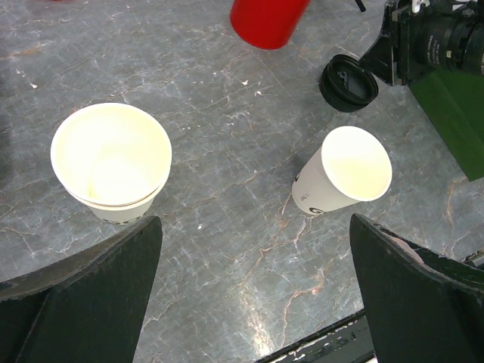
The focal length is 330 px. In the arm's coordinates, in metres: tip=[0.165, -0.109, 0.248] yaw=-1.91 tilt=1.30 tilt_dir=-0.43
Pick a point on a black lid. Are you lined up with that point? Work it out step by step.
Black lid: pixel (348, 85)
Where the gripper would land if it went straight down: (187, 280)
Gap right in the picture ≈ 0.220 m
Gap up in the picture ≈ 0.298 m
Picture right, in the arm's axes = (cos(yaw), sin(yaw)) = (cos(-1.91), sin(-1.91)) = (-0.333, -0.943)
Picture up, in the arm's axes = (-sin(yaw), cos(yaw)) = (0.943, -0.333)
Move = gap right × picture right + gap up × picture up = 0.220 × (-0.333, -0.943) + 0.298 × (0.943, -0.333) = (0.208, -0.307) m
New position = tip + move = (0.165, -0.109) + (0.208, -0.307) = (0.373, -0.416) m
Distance to move = √(0.208² + (-0.307)²) = 0.371 m
Lined up (within 0.02 m)? 0.371 ≥ 0.02, so no
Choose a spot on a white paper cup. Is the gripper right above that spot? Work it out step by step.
White paper cup: pixel (343, 178)
Where the gripper would land if it went straight down: (187, 280)
Gap right in the picture ≈ 0.148 m
Gap up in the picture ≈ 0.102 m
Picture right, in the arm's axes = (cos(yaw), sin(yaw)) = (cos(-1.91), sin(-1.91)) = (-0.333, -0.943)
Picture up, in the arm's axes = (-sin(yaw), cos(yaw)) = (0.943, -0.333)
Move = gap right × picture right + gap up × picture up = 0.148 × (-0.333, -0.943) + 0.102 × (0.943, -0.333) = (0.047, -0.174) m
New position = tip + move = (0.165, -0.109) + (0.047, -0.174) = (0.212, -0.283) m
Distance to move = √(0.047² + (-0.174)²) = 0.180 m
Lined up (within 0.02 m)? 0.180 ≥ 0.02, so no
